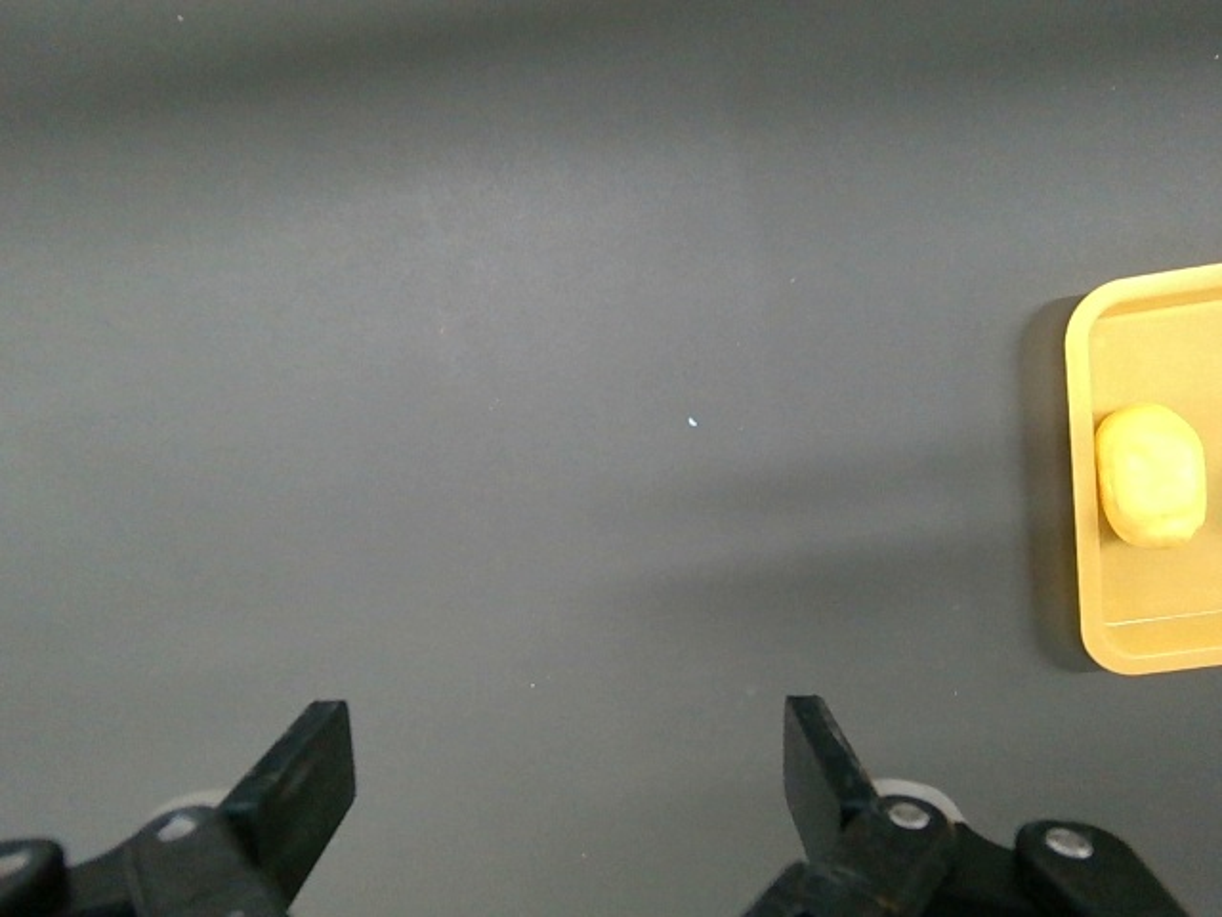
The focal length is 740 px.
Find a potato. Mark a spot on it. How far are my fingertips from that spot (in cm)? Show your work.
Where the fingertips would meet: pixel (570, 746), depth ≈ 16.4 cm
Potato: pixel (1148, 476), depth ≈ 44.8 cm
Forward = object depth - fingertip depth = 44.8 - 16.4 = 28.4 cm
Right of the fingertips ≈ 33.5 cm
Down from the fingertips ≈ -5.6 cm
Total distance = √(forward² + right² + down²) = √(28.4² + 33.5² + (-5.6)²) = 44.3 cm
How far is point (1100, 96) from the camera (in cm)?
46.3
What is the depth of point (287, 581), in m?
0.541
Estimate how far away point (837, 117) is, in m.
0.471
